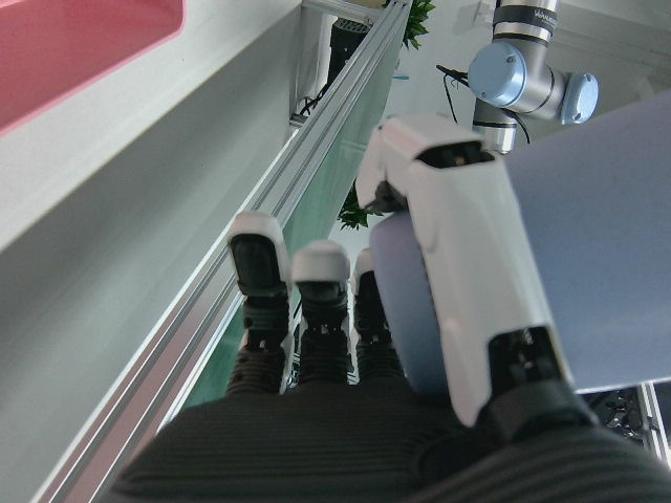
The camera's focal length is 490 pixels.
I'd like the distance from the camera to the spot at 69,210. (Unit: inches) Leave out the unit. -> 18.6
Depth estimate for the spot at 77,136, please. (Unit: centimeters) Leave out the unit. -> 45.1
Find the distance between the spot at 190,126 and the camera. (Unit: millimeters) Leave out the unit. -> 667
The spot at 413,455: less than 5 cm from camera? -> No
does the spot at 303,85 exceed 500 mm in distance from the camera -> Yes
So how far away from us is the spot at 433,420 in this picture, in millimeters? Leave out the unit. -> 86
